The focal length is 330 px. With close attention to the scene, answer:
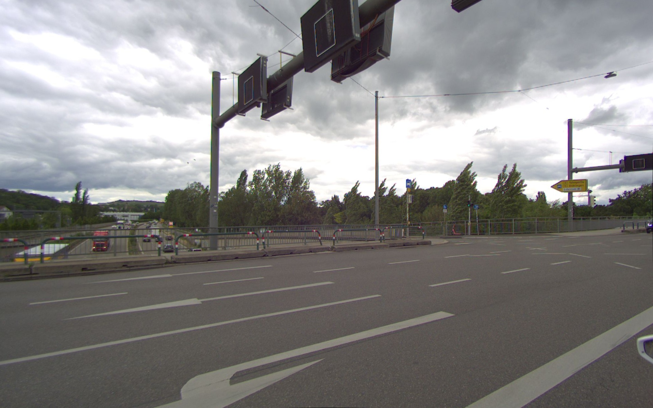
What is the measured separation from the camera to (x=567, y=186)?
31434 mm

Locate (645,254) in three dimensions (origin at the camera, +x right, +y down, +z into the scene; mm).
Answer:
(11503, 1691, 12190)

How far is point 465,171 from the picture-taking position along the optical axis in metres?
34.7

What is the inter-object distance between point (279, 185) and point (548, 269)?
73.5 meters

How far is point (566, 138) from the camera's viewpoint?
31.6m

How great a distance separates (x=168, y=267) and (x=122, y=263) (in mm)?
1424

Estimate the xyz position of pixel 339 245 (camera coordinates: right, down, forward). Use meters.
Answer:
(0.46, 1.71, 15.11)

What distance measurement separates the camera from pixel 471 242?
1802cm

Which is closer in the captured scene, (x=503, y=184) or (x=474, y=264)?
(x=474, y=264)

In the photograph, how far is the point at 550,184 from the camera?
107 feet

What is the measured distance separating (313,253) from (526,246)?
10294 millimetres

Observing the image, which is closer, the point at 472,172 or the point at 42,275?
the point at 42,275

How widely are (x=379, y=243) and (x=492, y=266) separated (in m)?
7.45

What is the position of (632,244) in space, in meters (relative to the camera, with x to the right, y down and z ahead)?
(14.57, 1.78, 16.06)

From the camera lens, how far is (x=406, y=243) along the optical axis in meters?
17.6

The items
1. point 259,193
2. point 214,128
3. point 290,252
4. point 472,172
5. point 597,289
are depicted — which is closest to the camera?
point 597,289

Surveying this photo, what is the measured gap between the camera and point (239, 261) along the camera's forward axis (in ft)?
36.4

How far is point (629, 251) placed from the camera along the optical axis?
13.5 m

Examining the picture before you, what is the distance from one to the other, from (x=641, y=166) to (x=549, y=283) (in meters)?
29.9

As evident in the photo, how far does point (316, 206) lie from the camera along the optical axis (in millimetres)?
58969

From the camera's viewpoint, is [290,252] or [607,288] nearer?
[607,288]

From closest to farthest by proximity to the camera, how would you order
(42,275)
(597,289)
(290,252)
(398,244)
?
(597,289), (42,275), (290,252), (398,244)

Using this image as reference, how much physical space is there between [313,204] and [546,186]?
36058 millimetres
